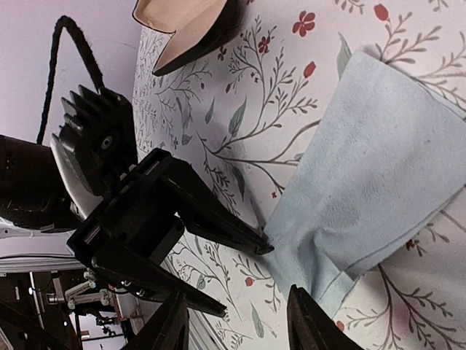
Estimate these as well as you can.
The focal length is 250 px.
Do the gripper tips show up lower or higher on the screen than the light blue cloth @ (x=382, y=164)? lower
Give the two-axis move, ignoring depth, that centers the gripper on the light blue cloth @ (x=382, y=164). 2.3 in to the right, then 2.1 in up
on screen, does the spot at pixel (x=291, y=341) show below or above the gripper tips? below
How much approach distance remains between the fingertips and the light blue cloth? 0.7 in
